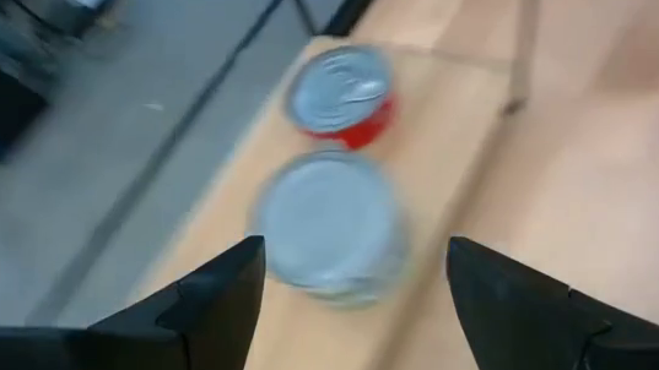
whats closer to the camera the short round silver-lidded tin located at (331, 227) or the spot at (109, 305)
the short round silver-lidded tin located at (331, 227)
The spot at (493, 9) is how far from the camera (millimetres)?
~393mm
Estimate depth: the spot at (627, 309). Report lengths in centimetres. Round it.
~24cm
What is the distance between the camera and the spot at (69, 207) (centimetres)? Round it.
~185cm
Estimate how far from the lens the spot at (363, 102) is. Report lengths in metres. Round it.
~0.29m
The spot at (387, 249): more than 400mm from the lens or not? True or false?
false
